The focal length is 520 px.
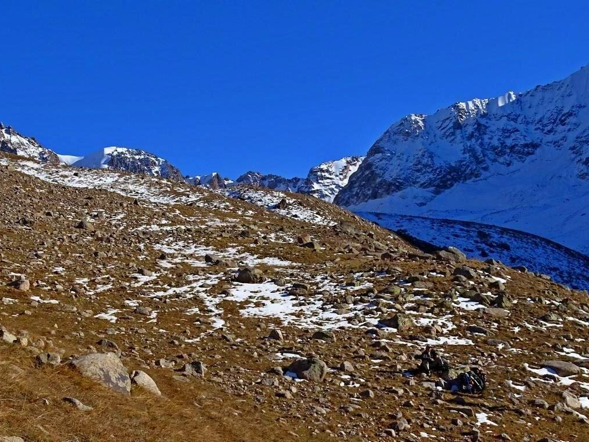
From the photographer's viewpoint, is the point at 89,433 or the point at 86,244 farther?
the point at 86,244

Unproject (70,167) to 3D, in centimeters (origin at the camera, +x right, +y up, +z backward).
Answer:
(-2327, 552, -5342)

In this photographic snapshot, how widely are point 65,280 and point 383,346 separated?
37.0ft

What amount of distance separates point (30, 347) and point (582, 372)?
525 inches

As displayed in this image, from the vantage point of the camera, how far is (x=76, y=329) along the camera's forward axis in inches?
520

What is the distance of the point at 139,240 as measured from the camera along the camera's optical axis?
2702 centimetres

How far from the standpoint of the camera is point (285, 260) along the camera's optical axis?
2532 cm

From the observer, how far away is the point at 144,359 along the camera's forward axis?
466 inches

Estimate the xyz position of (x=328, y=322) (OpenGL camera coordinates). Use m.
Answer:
(1.08, -3.21, -16.39)

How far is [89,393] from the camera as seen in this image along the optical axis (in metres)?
8.60

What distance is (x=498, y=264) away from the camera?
25.8 m

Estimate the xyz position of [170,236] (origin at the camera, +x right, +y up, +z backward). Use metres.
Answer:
(-7.04, -0.86, -29.31)

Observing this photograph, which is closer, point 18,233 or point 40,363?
point 40,363

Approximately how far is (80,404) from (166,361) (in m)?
3.86

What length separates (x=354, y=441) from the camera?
9455 millimetres

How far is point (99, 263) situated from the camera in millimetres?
21333

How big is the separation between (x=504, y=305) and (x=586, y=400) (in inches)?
239

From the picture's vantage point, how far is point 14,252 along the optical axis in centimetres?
2041

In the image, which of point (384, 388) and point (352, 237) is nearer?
point (384, 388)

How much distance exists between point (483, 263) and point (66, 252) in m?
19.2

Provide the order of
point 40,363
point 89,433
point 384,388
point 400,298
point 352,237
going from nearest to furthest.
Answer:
point 89,433
point 40,363
point 384,388
point 400,298
point 352,237

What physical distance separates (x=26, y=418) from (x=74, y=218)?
81.1ft

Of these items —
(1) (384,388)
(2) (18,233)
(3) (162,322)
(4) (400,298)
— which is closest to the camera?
(1) (384,388)
